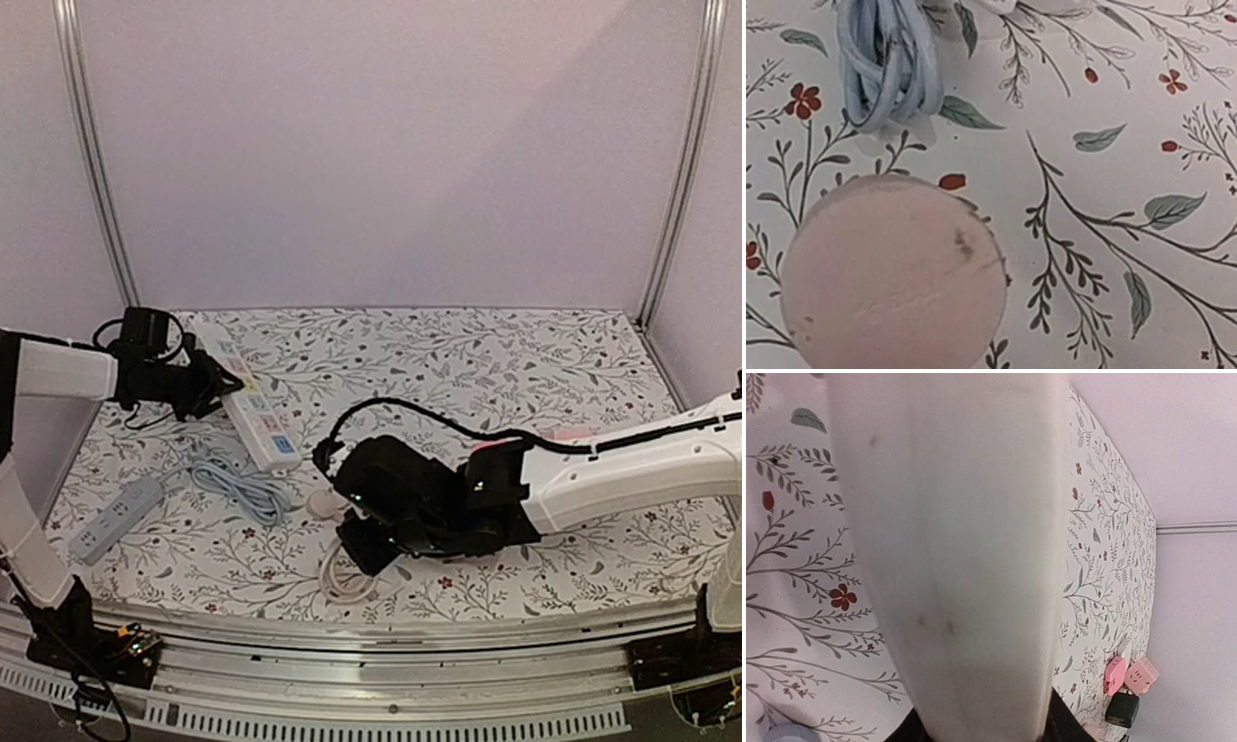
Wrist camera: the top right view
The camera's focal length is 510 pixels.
Between the plug at (894, 307) and the surface at (1205, 89), the object deeper in the scene is the surface at (1205, 89).
Looking through the camera, the surface at (782, 150) is about 21.8 centimeters away.
Between the surface at (1150, 307) and the surface at (1109, 61), the one that comes first in depth is the surface at (1150, 307).
Of the surface at (1022, 211) and the surface at (1169, 12), the shallower in depth is the surface at (1022, 211).
The distance between the lens and the surface at (788, 60) is 23.5 centimeters.
A straight line from the plug at (894, 307) to the surface at (1022, 211) would be 14.3 centimeters long.
